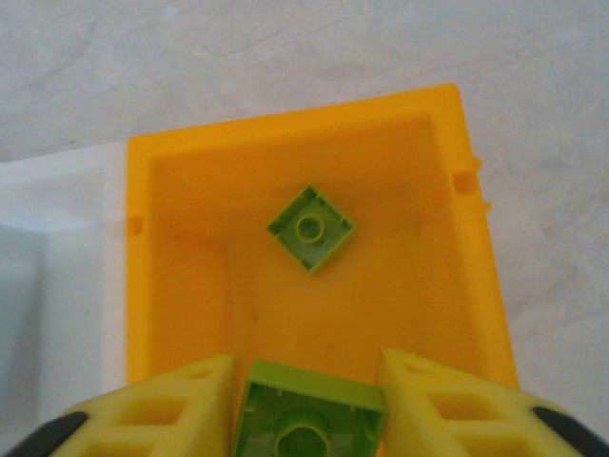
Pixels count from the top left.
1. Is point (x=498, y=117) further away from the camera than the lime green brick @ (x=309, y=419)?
yes
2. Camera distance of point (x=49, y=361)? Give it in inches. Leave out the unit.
8.6
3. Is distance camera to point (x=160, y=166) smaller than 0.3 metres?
yes
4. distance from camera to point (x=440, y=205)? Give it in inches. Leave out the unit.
5.0
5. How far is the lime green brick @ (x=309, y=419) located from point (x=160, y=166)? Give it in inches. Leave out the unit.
4.0
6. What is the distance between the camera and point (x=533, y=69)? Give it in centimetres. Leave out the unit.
19.1
